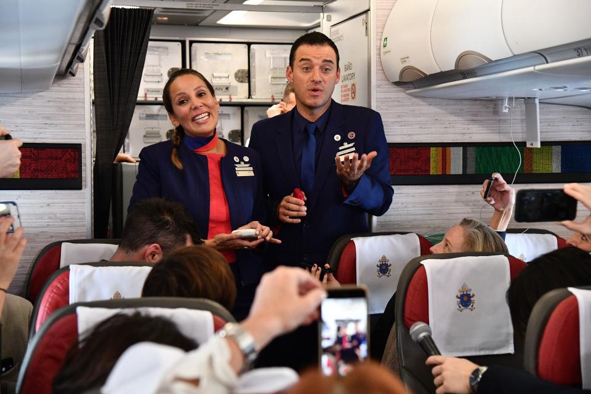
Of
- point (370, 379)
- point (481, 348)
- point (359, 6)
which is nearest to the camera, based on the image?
point (370, 379)

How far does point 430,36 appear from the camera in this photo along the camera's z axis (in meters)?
4.46

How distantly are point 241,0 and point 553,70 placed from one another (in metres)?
4.25

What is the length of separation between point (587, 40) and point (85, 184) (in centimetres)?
328

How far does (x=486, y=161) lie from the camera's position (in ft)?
17.6

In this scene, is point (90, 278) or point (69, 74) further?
point (69, 74)

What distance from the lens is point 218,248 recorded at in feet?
10.9

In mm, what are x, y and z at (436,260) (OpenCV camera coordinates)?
(587, 266, 2910)

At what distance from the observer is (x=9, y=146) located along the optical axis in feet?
7.81

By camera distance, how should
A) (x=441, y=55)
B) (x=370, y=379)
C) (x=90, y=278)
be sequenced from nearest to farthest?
(x=370, y=379)
(x=90, y=278)
(x=441, y=55)

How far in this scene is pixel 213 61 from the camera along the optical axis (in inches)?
314

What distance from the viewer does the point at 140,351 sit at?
134cm

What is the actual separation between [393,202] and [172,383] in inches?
159

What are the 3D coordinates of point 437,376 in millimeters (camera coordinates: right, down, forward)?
(472, 597, 2318)

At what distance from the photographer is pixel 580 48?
10.9ft

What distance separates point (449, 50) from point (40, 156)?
2.79m

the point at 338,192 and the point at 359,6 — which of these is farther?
the point at 359,6

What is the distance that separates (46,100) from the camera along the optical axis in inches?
185

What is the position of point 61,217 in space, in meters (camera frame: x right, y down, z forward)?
(-1.61, 0.14, 4.78)

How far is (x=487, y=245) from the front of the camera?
360 cm

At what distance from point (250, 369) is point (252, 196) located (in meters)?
1.90

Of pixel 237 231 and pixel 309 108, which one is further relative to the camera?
pixel 309 108

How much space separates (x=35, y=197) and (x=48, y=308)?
2491mm
